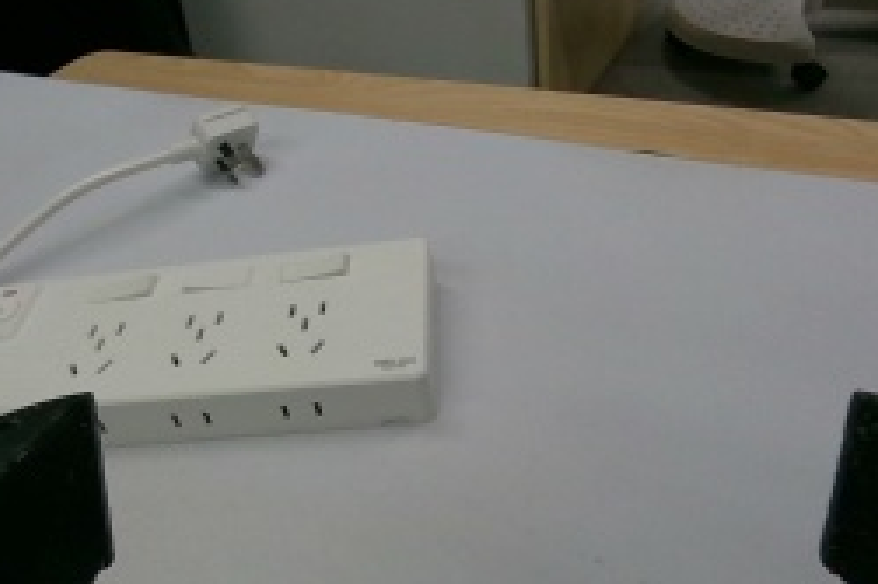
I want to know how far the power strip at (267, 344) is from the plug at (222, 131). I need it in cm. Approximately 18.4 cm.
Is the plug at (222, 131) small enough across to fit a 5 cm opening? Yes.
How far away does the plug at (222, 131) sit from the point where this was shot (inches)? Approximately 16.7 in.
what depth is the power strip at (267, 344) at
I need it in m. Approximately 0.297 m.
